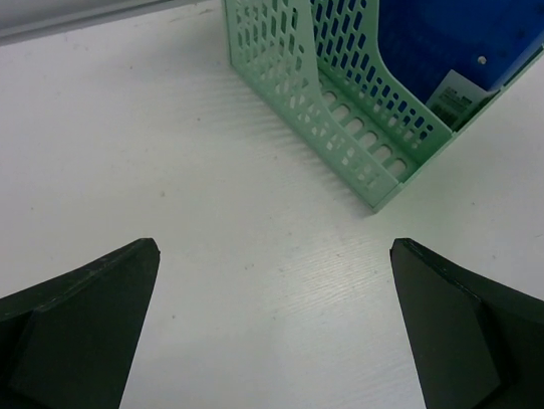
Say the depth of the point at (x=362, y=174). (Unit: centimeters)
40.1 centimeters

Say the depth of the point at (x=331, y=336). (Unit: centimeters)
39.7 centimeters

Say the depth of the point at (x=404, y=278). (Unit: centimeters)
13.4 centimeters

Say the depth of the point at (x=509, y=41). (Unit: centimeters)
33.2 centimeters

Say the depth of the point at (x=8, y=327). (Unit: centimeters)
7.4 centimeters

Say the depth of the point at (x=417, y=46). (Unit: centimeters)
39.8 centimeters

